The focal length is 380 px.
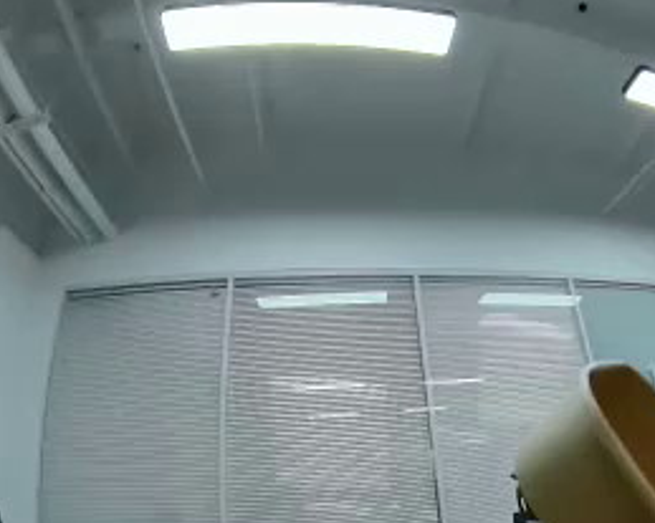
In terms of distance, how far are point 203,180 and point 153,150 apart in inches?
29.70

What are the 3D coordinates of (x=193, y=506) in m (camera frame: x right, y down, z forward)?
(-0.735, 1.155, 1.665)

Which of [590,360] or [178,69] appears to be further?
[178,69]

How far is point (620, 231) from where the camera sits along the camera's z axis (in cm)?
257.3

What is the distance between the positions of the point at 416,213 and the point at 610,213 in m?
1.695

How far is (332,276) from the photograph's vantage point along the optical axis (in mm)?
2349

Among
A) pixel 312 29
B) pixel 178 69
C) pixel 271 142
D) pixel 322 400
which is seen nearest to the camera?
pixel 312 29

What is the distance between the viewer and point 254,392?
6.503ft

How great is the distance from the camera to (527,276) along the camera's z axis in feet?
7.539

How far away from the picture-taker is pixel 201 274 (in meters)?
2.383

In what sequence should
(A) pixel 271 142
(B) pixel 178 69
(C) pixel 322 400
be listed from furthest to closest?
(A) pixel 271 142, (B) pixel 178 69, (C) pixel 322 400

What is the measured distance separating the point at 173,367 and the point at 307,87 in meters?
2.032

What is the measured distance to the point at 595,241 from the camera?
251.5 centimetres

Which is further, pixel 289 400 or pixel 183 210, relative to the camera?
pixel 183 210

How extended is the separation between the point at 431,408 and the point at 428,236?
1.163 m

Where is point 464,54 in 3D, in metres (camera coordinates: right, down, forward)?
(0.829, -1.443, 2.456)

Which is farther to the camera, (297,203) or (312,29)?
(297,203)

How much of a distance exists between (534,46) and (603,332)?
2015 millimetres

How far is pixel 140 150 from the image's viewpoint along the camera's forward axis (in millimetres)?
3052

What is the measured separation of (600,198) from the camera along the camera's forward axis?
274.9 centimetres

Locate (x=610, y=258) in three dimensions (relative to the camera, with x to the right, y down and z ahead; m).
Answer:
(2.104, -0.134, 2.426)

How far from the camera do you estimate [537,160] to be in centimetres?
294.9

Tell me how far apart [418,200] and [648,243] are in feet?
6.531
